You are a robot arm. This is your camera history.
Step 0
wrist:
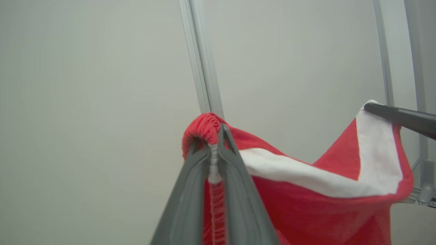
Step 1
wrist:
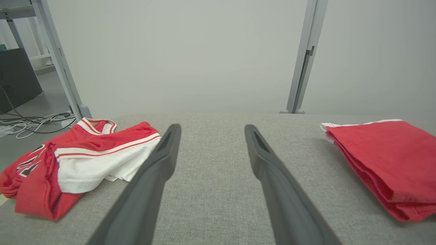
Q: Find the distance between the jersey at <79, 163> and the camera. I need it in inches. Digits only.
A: 8.7
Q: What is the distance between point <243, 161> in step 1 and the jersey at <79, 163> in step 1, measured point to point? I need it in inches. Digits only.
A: 9.3
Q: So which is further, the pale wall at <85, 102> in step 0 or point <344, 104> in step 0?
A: point <344, 104> in step 0
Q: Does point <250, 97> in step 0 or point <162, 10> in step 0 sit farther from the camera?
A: point <250, 97> in step 0
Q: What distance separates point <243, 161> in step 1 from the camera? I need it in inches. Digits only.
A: 10.6
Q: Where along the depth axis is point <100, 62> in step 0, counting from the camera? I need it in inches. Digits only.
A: 13.5
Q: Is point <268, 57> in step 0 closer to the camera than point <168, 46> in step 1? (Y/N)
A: Y
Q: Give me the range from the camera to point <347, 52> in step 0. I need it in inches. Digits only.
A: 25.7
